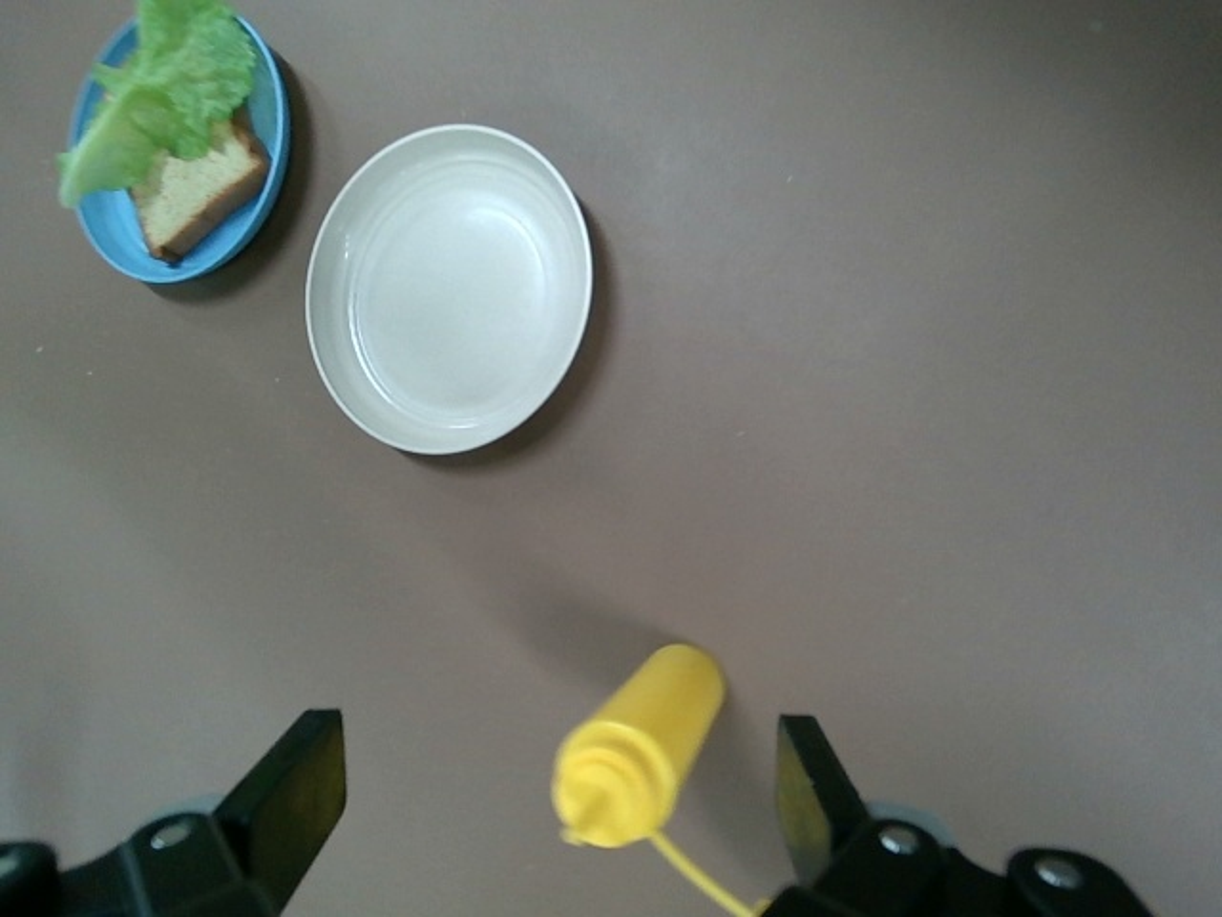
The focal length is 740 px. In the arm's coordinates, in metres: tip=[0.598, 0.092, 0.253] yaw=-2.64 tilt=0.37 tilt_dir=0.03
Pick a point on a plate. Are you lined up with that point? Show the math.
Plate: pixel (451, 266)
Spot straight below the gripper: (747, 590)
Error right in the picture ≈ -0.180 m
Error up in the picture ≈ 0.199 m
Picture right, in the arm's axes = (cos(yaw), sin(yaw)) = (cos(-2.64), sin(-2.64)) = (-0.877, -0.481)
Picture up, in the arm's axes = (-sin(yaw), cos(yaw)) = (0.481, -0.877)
Move = error right × picture right + error up × picture up = -0.180 × (-0.877, -0.481) + 0.199 × (0.481, -0.877) = (0.254, -0.088) m
Goal = tip + move = (0.598, 0.092) + (0.254, -0.088) = (0.852, 0.004) m
Distance to move = √(0.254² + (-0.088)²) = 0.269 m
Lined up (within 0.02 m)? 0.269 ≥ 0.02, so no
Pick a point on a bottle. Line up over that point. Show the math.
Bottle: pixel (625, 763)
Spot straight below the gripper: (747, 590)
Error right in the picture ≈ -0.025 m
Error up in the picture ≈ -0.047 m
Picture right, in the arm's axes = (cos(yaw), sin(yaw)) = (cos(-2.64), sin(-2.64)) = (-0.877, -0.481)
Picture up, in the arm's axes = (-sin(yaw), cos(yaw)) = (0.481, -0.877)
Move = error right × picture right + error up × picture up = -0.025 × (-0.877, -0.481) + (-0.047) × (0.481, -0.877) = (-0.001, 0.053) m
Goal = tip + move = (0.598, 0.092) + (-0.001, 0.053) = (0.597, 0.145) m
Distance to move = √((-0.001)² + 0.053²) = 0.053 m
Lined up to begin with (within 0.02 m)? 0.053 ≥ 0.02, so no
